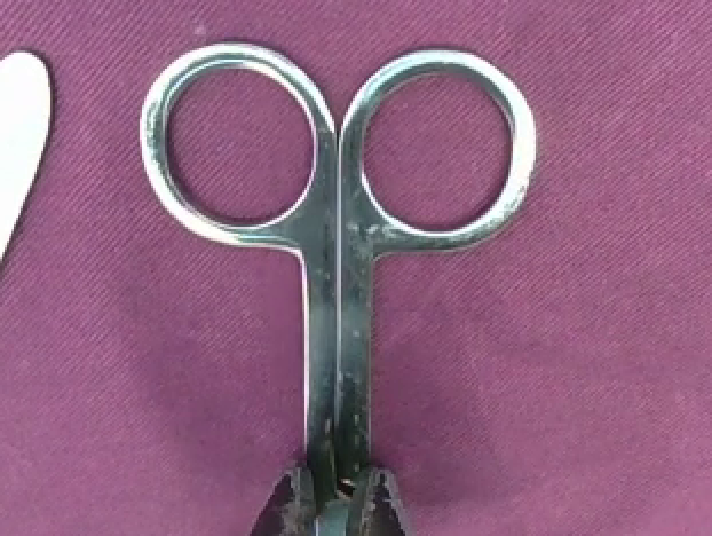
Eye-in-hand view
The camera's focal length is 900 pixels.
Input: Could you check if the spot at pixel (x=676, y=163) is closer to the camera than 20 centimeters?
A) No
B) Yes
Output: B
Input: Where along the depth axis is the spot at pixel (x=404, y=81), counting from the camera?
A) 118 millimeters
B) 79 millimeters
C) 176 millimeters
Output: A
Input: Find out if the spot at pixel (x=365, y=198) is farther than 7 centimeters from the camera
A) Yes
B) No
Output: A
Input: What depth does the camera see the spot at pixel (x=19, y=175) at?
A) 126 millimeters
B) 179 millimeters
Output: A
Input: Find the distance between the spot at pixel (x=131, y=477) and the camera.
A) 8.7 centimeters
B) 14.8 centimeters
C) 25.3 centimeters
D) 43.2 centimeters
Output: B
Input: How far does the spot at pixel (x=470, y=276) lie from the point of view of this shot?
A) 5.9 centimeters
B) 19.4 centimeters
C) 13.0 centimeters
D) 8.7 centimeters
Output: C
